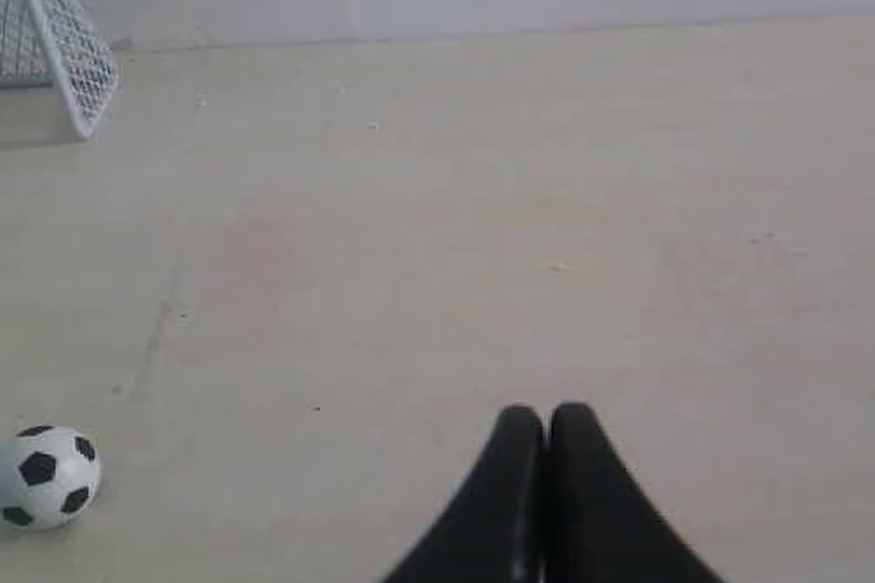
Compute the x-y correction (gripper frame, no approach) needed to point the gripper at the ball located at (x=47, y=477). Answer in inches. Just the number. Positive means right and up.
[-6.8, -4.3]
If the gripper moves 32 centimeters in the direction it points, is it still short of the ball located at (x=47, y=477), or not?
No
